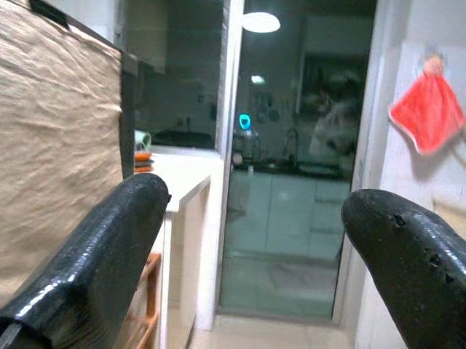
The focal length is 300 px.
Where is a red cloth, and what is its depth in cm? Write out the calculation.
Position in the image: (428, 109)
Edge pixels: (412, 84), (455, 134)
Size in pixels = sqrt((455 - 412)^2 + (134 - 84)^2) = 66 px
True size ≈ 21.5 cm
Distance = focal length * true size / size in pixels = 300 * 21.5 / 66 = 97.7 cm
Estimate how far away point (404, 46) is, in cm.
98.5
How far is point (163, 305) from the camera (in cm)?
80.9
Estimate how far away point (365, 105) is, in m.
1.11
